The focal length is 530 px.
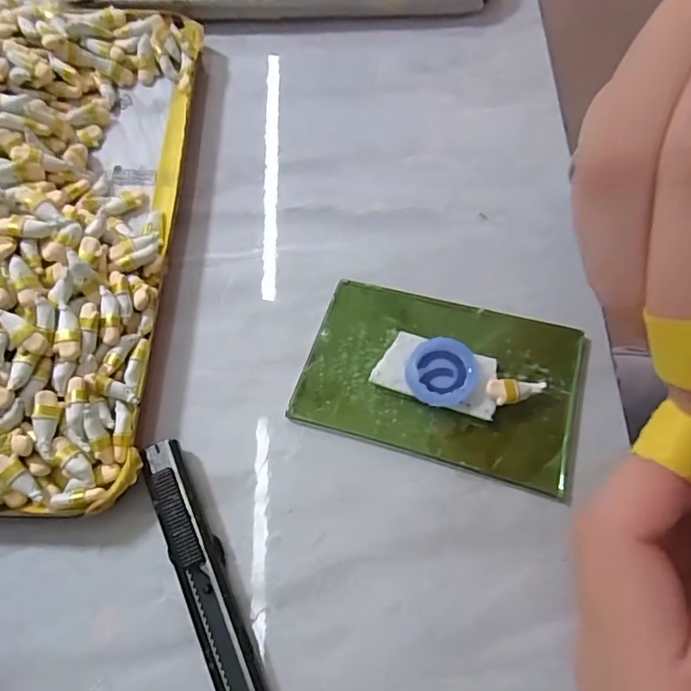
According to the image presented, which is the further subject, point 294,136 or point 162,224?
point 294,136

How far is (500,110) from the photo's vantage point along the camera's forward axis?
0.901ft

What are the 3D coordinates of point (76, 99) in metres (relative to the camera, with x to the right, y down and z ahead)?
(-0.126, -0.113, 0.259)

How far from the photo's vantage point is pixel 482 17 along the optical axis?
0.297 m

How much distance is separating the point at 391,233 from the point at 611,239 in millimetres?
137

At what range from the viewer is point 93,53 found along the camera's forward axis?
0.268m

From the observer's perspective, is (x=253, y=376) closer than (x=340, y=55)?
Yes

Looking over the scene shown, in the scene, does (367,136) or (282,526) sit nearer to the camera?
(282,526)

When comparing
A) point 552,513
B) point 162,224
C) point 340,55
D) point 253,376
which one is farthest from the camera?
point 340,55

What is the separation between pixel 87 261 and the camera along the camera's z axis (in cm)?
20.5

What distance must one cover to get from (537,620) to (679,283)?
129mm

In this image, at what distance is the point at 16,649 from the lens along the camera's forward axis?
16.7 cm

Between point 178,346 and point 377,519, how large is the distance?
10.7 centimetres

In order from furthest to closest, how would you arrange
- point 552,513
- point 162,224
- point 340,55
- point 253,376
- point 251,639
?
point 340,55, point 162,224, point 253,376, point 552,513, point 251,639

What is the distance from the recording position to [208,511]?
18.9 cm

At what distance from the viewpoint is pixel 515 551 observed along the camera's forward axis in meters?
0.186

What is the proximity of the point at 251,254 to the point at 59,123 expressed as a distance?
0.107m

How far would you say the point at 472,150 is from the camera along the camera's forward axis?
264mm

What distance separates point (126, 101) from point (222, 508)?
0.664 feet

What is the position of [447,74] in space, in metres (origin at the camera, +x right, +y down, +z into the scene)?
(0.049, -0.132, 0.283)

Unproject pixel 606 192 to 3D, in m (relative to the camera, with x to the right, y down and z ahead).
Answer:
(0.050, -0.029, 0.109)

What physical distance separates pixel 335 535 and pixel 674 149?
0.148 meters

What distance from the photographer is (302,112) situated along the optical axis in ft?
0.889
